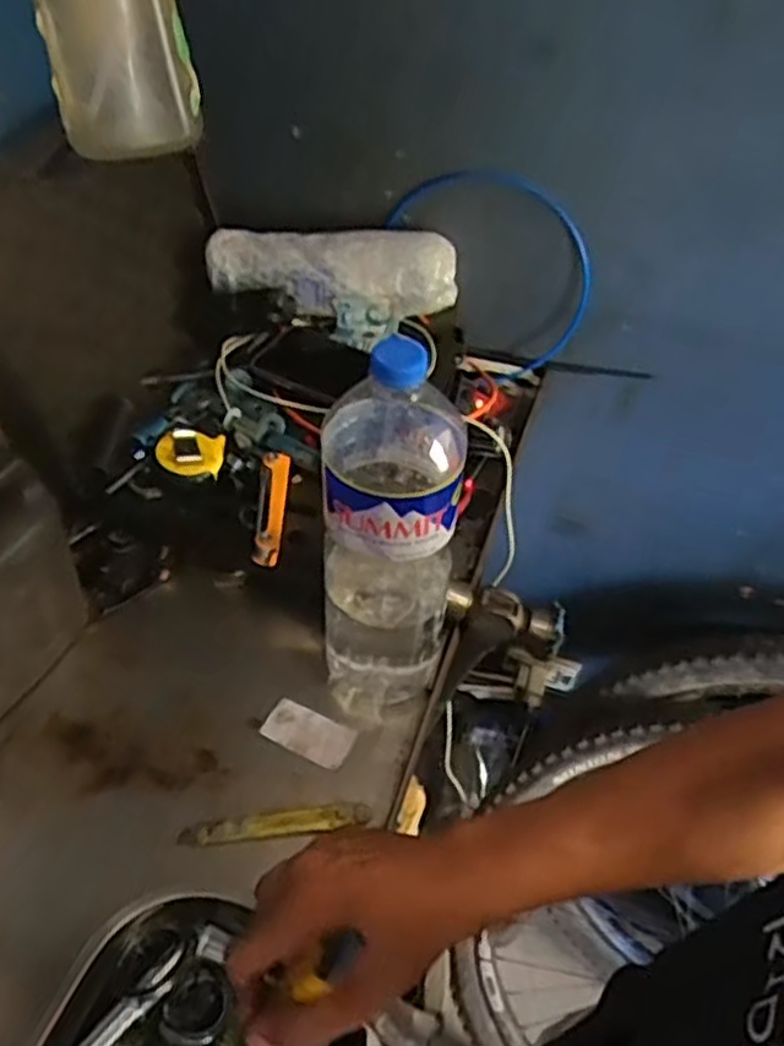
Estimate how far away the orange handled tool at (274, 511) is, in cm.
69.2
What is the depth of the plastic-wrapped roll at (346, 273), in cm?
84.7
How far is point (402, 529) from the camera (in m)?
0.52
